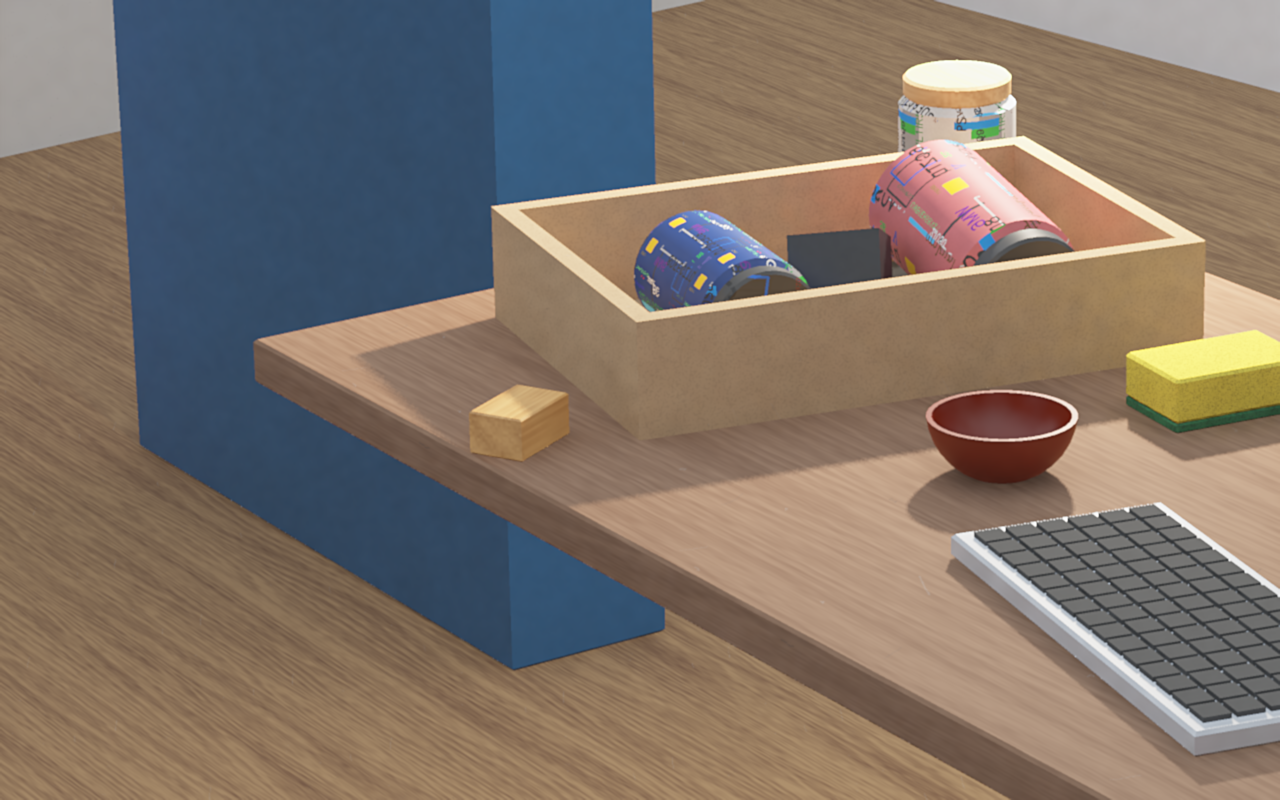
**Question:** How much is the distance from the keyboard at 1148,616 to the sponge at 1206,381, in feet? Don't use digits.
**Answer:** one foot

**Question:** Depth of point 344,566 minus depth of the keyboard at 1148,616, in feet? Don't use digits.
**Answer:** nine feet

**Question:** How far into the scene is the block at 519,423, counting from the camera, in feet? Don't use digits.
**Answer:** nine feet

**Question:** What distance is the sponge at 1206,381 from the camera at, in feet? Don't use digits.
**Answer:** nine feet

